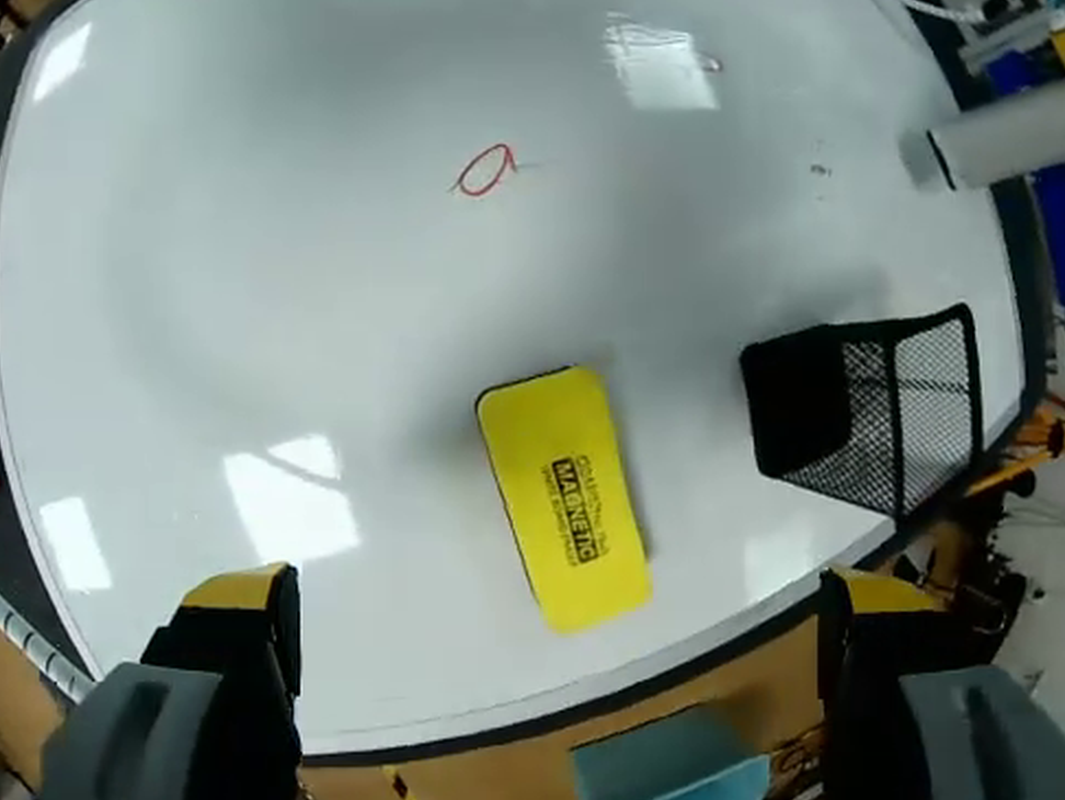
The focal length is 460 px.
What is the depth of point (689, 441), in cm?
21.7
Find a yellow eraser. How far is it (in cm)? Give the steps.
Pixel: (551, 437)
Endpoints: (510, 516), (626, 484)
Size in pixels = sqrt((626 - 510)^2 + (516 - 484)^2) = 120 px
Actual size: about 4.8 cm
Distance = focal length * actual size / size in pixels = 460 * 4.8 / 120 = 18.4 cm
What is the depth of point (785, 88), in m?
0.235
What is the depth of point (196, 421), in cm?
16.3
